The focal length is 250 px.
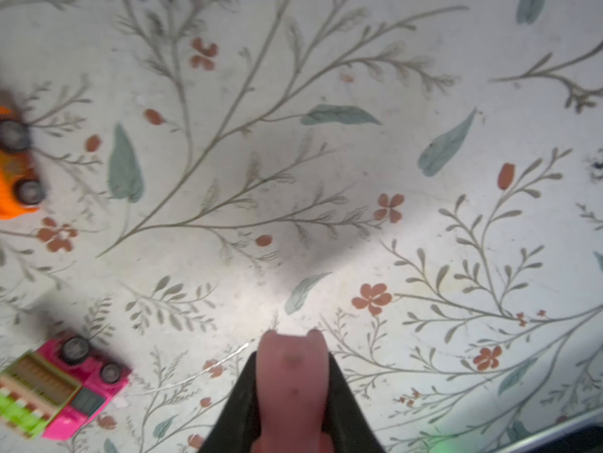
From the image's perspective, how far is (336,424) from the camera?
0.065 metres

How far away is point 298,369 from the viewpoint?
71 mm

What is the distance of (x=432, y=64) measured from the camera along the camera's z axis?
0.348 feet

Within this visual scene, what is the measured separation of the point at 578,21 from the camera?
103 mm

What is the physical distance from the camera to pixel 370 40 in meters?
0.103

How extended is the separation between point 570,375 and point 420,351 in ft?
0.297

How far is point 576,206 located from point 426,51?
0.100 m

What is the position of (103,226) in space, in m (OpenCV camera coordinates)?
(-0.098, 0.000, 0.121)

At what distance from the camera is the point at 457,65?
10.6 centimetres

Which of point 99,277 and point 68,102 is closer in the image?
point 68,102

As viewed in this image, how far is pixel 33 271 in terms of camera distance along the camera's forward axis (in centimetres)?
12.7

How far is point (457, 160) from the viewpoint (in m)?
0.118

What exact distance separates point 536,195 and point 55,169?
226mm

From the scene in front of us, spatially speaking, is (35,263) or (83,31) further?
(35,263)

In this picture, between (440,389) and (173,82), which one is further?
(440,389)

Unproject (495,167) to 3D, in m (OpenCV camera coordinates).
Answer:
(0.089, -0.025, 0.119)

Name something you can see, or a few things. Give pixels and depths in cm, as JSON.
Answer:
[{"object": "pink pig", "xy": [293, 384], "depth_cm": 7.0}]

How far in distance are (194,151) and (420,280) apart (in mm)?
126
